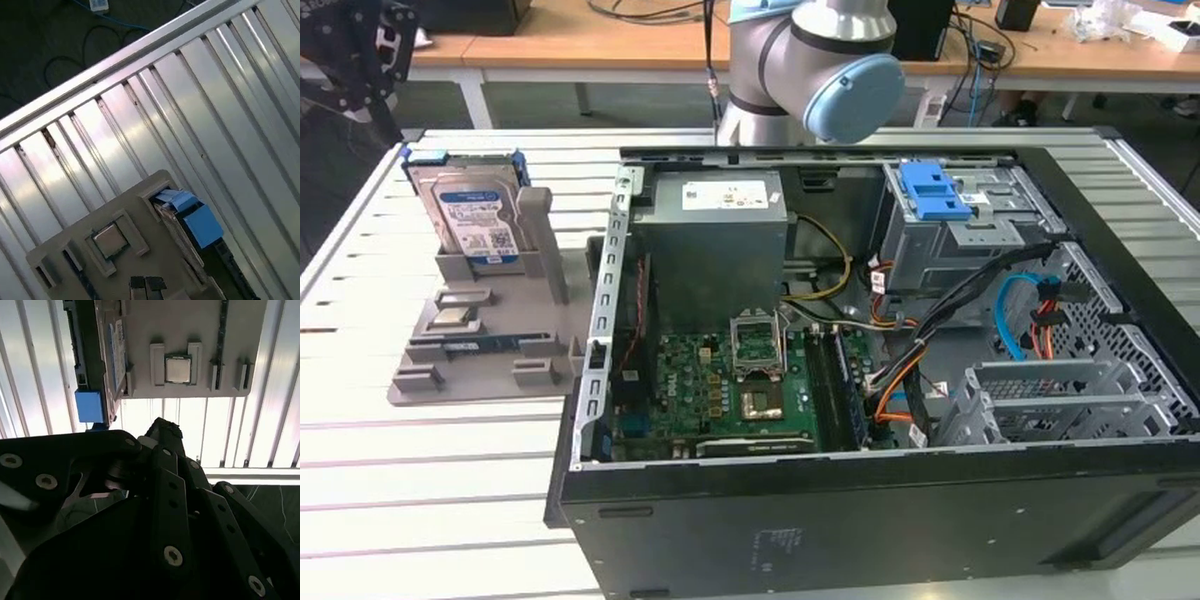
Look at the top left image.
Edge to edge, how wide is the processor chip at (x=107, y=240)?
(1) 32 mm (2) 62 mm
-> (1) 32 mm
The holder at (x=147, y=201) is how far from the camera?
(1) 174 mm (2) 323 mm
-> (2) 323 mm
Tell me which of the disk at (x=199, y=224) and the processor chip at (x=107, y=240) sits nearer to the lens.
(1) the processor chip (2) the disk
-> (2) the disk
